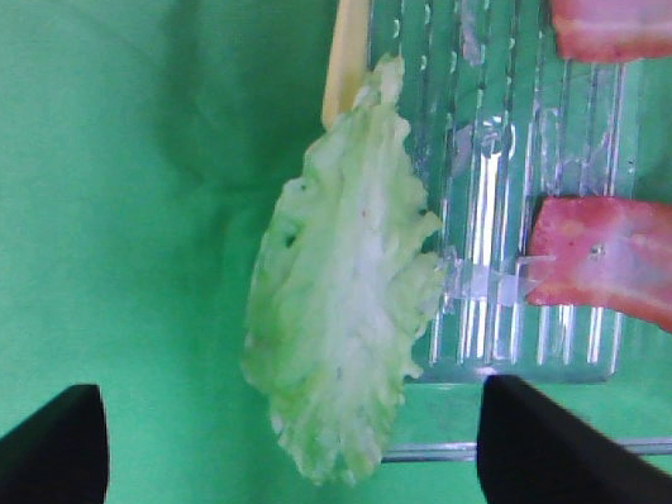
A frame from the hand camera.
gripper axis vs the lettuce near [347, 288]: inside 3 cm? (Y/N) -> Y.
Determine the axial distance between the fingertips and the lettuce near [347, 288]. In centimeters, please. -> Roughly 6 cm.
